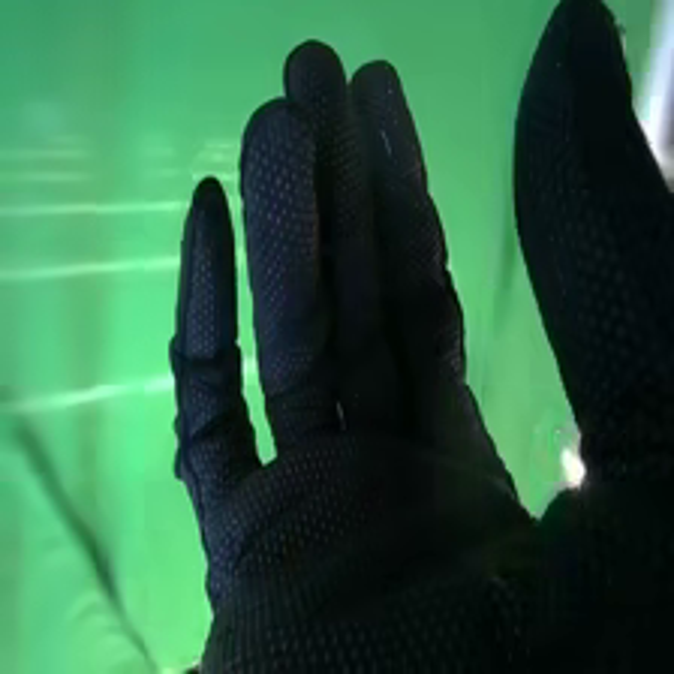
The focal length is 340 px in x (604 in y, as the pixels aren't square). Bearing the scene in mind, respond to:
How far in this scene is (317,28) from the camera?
720 mm

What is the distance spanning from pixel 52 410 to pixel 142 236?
1.011 feet

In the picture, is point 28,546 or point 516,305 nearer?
point 28,546

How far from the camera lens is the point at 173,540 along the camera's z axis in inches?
35.20

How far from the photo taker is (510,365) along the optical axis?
42.02 inches

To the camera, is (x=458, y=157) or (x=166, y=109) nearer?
(x=166, y=109)

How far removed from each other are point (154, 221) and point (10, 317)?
30.5 cm

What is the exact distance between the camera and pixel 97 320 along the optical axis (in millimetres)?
738

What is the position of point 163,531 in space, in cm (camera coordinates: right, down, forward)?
(-46.1, 29.0, 88.3)

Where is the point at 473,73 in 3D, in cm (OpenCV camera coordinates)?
(33.4, -36.7, 84.7)

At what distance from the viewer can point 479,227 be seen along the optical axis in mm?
933

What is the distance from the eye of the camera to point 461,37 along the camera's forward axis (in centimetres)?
81.9

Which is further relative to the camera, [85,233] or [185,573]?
[185,573]

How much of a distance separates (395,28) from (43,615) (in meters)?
1.158

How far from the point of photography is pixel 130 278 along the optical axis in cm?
73.4

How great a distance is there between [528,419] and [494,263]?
0.372 meters

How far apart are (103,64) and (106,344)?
33.0 cm

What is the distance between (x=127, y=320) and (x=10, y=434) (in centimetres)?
27.9

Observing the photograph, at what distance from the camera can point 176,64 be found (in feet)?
2.168

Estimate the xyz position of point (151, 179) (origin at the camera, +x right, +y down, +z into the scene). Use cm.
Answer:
(-38.8, -18.0, 69.6)

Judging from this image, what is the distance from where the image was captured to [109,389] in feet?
2.541
